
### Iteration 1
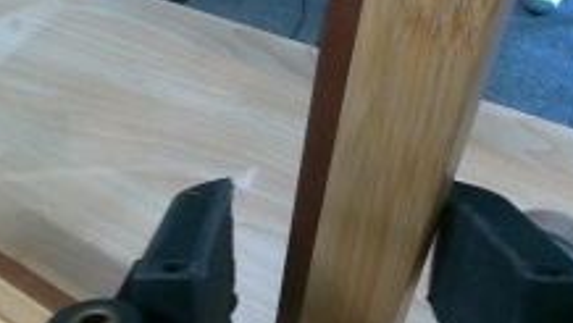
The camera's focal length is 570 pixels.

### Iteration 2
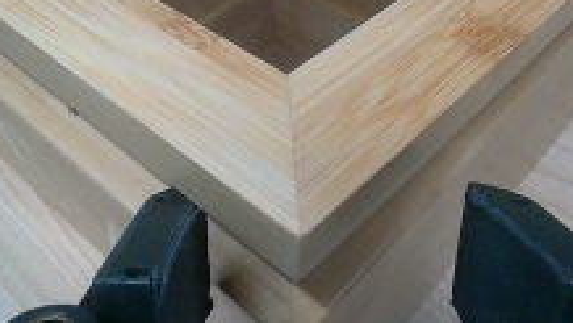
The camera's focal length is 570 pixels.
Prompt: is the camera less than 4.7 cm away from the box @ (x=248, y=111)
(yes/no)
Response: No.

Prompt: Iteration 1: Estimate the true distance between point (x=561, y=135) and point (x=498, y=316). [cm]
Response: About 27.0 cm.

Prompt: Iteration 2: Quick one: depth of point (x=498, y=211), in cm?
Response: About 8.7 cm.

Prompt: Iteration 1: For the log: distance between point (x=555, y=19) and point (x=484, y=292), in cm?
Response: About 138.6 cm.

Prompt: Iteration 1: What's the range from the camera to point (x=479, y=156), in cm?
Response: About 31.0 cm.

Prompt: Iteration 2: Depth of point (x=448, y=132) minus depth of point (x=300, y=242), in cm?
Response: About 2.0 cm.

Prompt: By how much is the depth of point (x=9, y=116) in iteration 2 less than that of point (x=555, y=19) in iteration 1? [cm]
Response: 114.7 cm.

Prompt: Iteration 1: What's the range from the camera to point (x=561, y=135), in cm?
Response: About 31.6 cm.

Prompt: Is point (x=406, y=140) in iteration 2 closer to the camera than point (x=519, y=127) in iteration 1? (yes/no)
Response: Yes.

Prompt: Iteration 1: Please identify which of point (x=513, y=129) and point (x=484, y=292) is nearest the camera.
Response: Point (x=484, y=292).

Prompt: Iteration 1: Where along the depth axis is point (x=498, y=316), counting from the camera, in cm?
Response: About 7.8 cm.

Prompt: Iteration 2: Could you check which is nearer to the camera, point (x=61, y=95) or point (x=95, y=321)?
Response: Point (x=95, y=321).

